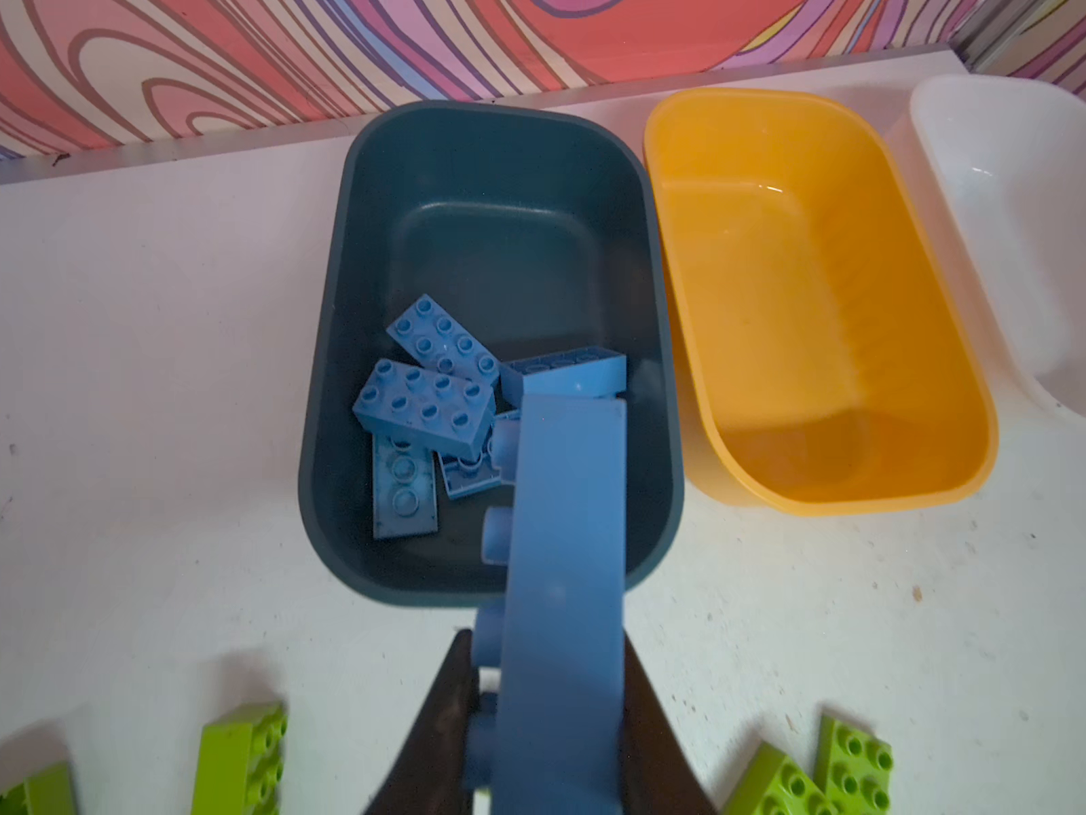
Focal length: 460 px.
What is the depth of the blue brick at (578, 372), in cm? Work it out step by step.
Real size ≈ 6.8 cm
Edges: (501, 381), (626, 368)
Size in the image = sqrt((626 - 501)^2 + (381 - 368)^2) = 126 px
Distance = focal length * real size / size in the image = 460 * 6.8 / 126 = 24.8 cm
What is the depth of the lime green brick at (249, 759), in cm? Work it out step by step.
Real size ≈ 3.4 cm
Edges: (199, 755), (282, 763)
Size in the image = sqrt((282 - 199)^2 + (763 - 755)^2) = 83 px
Distance = focal length * real size / size in the image = 460 * 3.4 / 83 = 18.8 cm
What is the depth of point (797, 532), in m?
0.272
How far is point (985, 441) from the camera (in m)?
0.232
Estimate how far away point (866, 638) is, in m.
0.258
